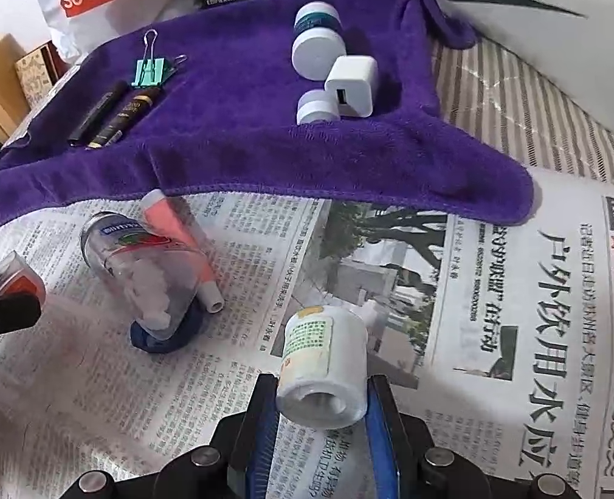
Is it the case that pixel 114,434 lies farther from the camera than the white pill bottle at 323,366?
Yes.
Is pixel 401,430 farther from the camera than pixel 34,103?
No.
Compute the depth of pixel 470,411 in camera coordinates. In mm, please. Just the number.
117
Along the viewing direction, how far away is pixel 97,76 in mm? Just the number.
324
How far is pixel 100,233 from me, looking through this camera in mm? Just the number.
151
Does pixel 178,82 sit beyond the 190 mm mark from the camera?
Yes.
